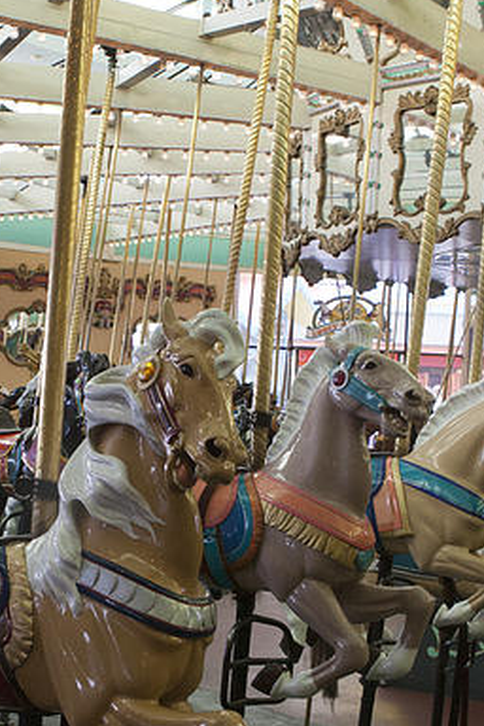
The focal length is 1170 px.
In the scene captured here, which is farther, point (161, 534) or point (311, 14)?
point (311, 14)

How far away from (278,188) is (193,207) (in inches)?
534

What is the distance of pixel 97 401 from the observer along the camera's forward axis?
7.42 feet

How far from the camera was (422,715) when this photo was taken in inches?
251

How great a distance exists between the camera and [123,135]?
1123 cm

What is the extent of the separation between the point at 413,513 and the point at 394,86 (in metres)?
5.07

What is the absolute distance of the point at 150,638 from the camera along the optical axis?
2.17 metres

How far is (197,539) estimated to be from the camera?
2.31 meters

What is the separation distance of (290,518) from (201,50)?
5.09m

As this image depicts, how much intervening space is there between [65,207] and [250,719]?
3804 mm

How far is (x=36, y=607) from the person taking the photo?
7.52ft

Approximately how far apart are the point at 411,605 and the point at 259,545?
1.93ft

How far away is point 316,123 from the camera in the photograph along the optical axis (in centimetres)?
977

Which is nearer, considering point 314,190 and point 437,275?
point 314,190

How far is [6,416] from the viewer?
8088 mm

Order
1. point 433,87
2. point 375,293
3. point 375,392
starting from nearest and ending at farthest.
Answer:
point 375,392 → point 433,87 → point 375,293

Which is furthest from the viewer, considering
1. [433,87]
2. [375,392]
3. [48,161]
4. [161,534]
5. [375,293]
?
[375,293]

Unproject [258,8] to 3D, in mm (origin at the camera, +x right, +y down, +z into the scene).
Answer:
(97, -2372, 7945)

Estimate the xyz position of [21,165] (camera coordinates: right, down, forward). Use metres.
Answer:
(-2.40, -2.15, 12.59)

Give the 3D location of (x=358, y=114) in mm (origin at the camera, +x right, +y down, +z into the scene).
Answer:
(914, -1982, 9528)

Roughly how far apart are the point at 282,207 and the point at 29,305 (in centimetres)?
1438

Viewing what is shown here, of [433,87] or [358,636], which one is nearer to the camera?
[358,636]

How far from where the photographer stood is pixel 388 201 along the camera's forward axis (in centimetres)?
887
